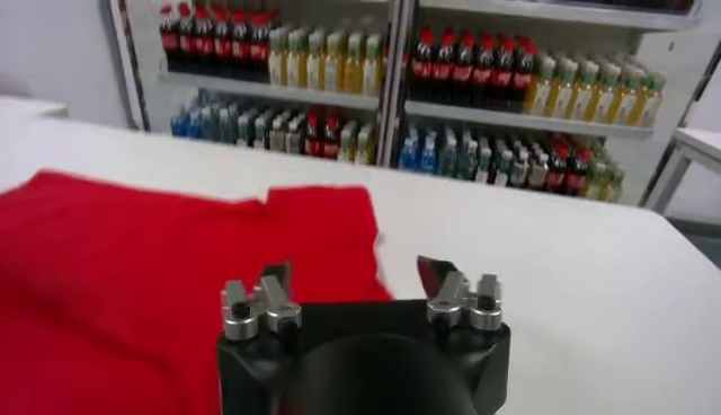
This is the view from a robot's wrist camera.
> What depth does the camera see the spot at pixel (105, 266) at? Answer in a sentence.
The range from the camera to the spot at pixel (105, 266) is 39.6 cm.
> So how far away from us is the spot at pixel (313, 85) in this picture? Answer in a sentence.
The spot at pixel (313, 85) lies at roughly 140.7 cm from the camera.
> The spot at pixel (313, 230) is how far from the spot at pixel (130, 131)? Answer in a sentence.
The estimated distance from the spot at pixel (313, 230) to the spot at pixel (130, 131) is 49.2 cm.
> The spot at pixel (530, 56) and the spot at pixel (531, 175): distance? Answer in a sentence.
distance from the spot at pixel (530, 56) to the spot at pixel (531, 175) is roughly 42.5 cm
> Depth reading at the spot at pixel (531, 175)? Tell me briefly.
The spot at pixel (531, 175) sits 142.3 cm from the camera.
